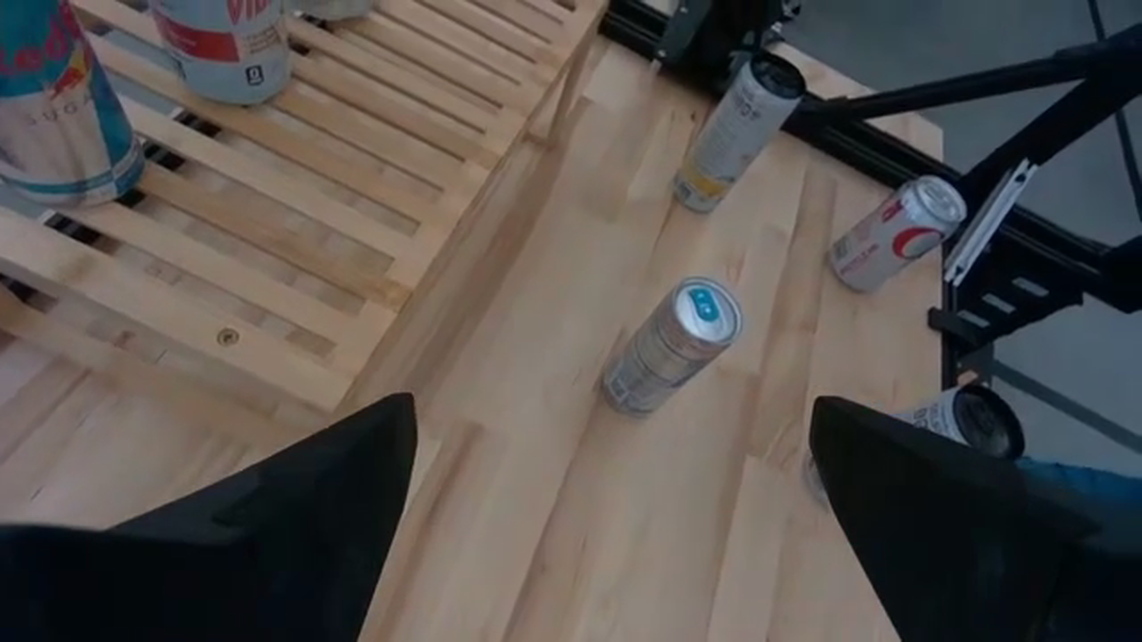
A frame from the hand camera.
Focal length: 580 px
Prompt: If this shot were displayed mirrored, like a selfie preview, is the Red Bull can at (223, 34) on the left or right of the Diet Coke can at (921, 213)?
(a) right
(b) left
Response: (a) right

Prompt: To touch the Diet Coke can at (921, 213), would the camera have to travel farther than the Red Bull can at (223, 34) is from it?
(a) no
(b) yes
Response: (b) yes

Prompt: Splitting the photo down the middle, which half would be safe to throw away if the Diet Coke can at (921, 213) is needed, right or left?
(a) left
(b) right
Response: (a) left

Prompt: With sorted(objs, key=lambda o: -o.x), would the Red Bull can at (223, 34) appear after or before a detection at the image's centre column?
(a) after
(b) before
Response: (a) after

